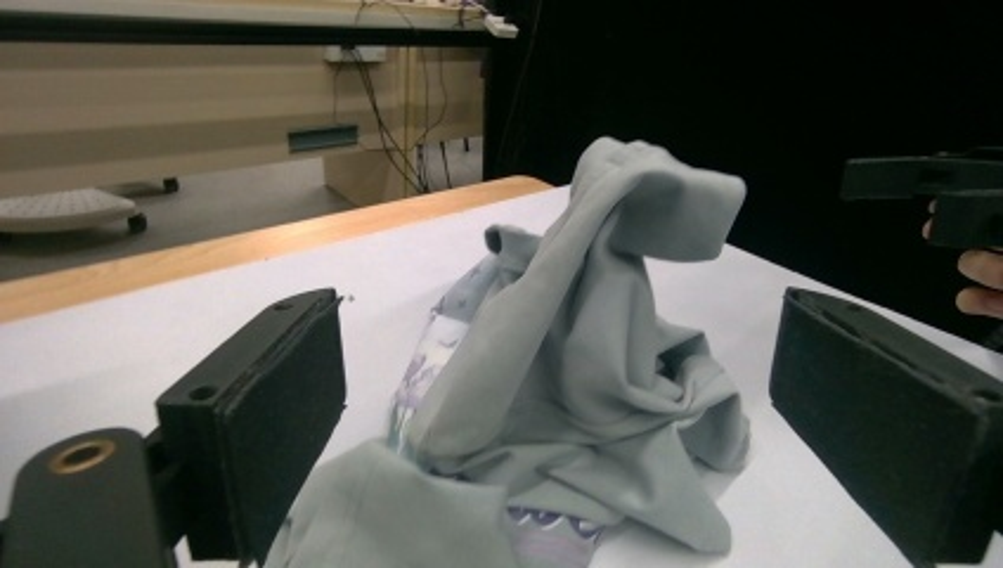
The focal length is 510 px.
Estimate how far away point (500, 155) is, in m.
1.460
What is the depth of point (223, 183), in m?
2.033
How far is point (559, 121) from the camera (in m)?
1.221
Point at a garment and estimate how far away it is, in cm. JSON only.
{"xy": [566, 401], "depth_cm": 23.3}
